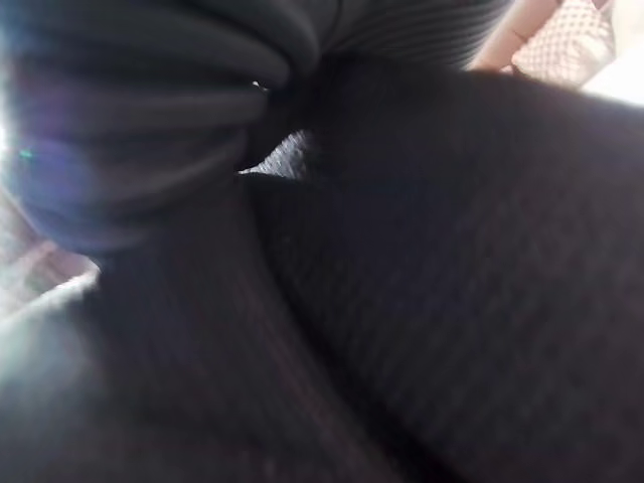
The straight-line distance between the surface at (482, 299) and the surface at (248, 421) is 5.3 centimetres.
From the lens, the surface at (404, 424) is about 6.4 centimetres away.
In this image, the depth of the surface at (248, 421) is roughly 6.7 centimetres.
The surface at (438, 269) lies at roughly 6.2 centimetres from the camera.
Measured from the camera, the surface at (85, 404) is 6.4 centimetres away.
